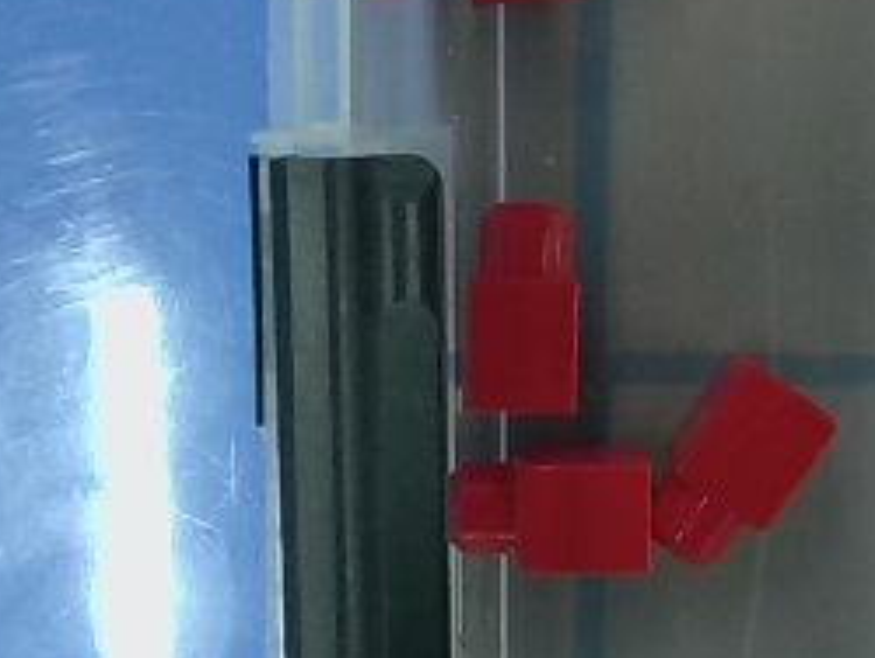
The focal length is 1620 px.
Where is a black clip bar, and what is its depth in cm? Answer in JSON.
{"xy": [362, 589], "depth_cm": 30.5}
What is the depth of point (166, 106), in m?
0.470
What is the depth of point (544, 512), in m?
0.443
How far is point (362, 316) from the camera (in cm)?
30.1
